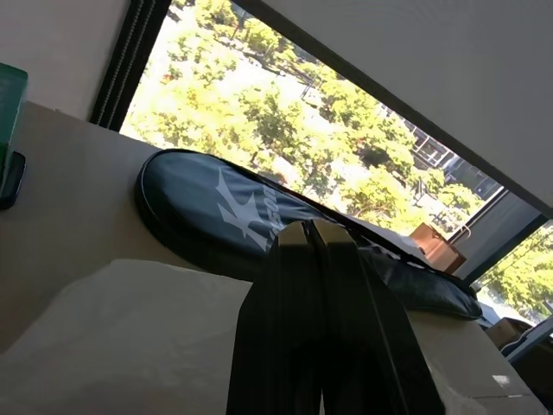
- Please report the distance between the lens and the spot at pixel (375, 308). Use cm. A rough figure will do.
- 6 centimetres
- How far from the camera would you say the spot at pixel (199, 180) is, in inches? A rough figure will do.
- 18 inches
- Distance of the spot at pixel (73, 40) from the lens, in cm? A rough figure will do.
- 56 centimetres
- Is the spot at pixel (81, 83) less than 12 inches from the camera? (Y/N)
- N
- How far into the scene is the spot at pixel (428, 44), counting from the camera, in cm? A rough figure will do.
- 57 centimetres
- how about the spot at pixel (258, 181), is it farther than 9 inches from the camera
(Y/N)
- Y
